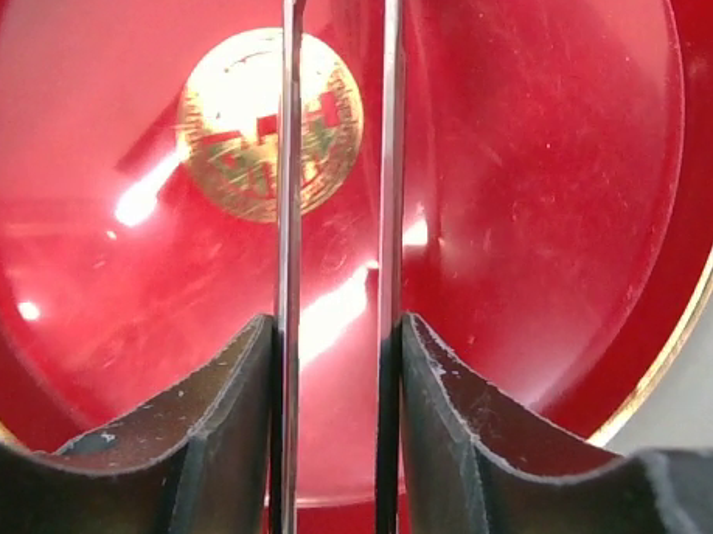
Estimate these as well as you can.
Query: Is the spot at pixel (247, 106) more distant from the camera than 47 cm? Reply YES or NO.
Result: NO
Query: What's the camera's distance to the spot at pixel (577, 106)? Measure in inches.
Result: The distance from the camera to the spot at pixel (577, 106) is 7.9 in.
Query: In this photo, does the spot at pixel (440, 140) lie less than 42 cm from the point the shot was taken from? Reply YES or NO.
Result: YES
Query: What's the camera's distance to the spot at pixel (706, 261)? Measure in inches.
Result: The spot at pixel (706, 261) appears at a camera distance of 6.9 in.
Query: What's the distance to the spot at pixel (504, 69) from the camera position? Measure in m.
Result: The camera is separated from the spot at pixel (504, 69) by 0.204 m.
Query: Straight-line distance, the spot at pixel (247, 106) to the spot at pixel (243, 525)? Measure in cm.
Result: As the crow flies, the spot at pixel (247, 106) to the spot at pixel (243, 525) is 16.5 cm.
